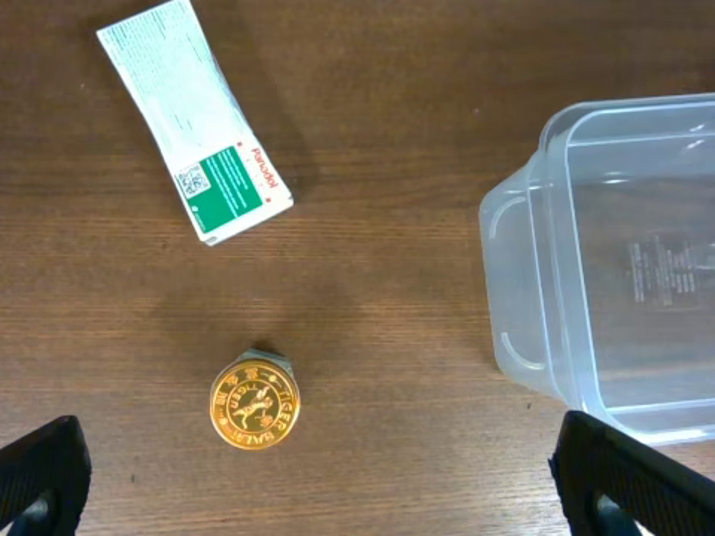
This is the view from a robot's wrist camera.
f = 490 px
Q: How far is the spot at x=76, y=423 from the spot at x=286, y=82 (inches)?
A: Between the spot at x=76, y=423 and the spot at x=286, y=82, the distance is 9.3 in.
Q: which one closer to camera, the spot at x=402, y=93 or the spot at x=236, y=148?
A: Depth-wise, of the spot at x=402, y=93 and the spot at x=236, y=148, the nearer is the spot at x=236, y=148.
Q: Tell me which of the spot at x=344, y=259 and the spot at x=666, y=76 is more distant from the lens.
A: Of the spot at x=344, y=259 and the spot at x=666, y=76, the one with the larger depth is the spot at x=666, y=76.
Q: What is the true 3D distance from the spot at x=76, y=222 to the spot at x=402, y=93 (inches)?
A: Measured point to point, the spot at x=76, y=222 and the spot at x=402, y=93 are 7.9 in apart.
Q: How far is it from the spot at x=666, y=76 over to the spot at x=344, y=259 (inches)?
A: From the spot at x=666, y=76 to the spot at x=344, y=259 it is 9.3 in.
